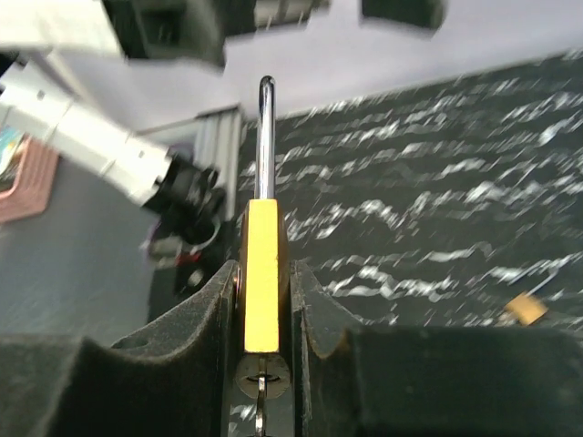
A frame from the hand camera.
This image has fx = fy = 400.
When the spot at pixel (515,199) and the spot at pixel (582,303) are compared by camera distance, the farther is the spot at pixel (515,199).
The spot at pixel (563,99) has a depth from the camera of 23.6 inches.
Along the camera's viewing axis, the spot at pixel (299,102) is 30.2 inches out.
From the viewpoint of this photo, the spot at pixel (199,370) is 3.0 inches away.
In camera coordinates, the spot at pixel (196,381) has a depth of 3.0 inches.
